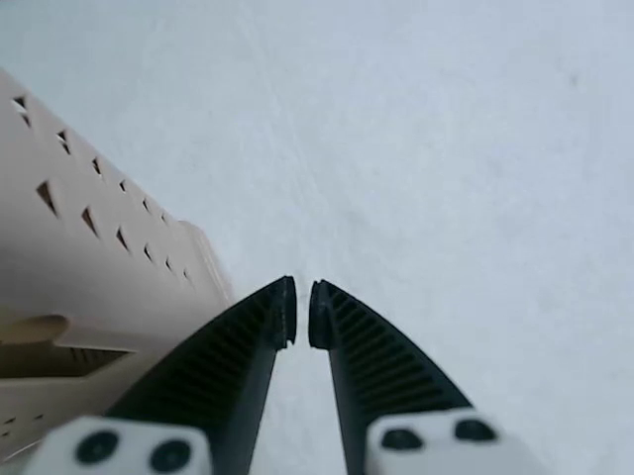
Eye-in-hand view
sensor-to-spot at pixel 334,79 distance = 254 millimetres
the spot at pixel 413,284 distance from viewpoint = 213 millimetres
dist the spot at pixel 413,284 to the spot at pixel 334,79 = 125 millimetres
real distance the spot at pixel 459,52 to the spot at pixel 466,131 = 49 millimetres
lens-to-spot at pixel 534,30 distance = 249 millimetres
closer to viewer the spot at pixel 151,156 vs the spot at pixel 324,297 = the spot at pixel 324,297
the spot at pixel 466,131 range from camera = 235 millimetres
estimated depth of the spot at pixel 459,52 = 250 millimetres
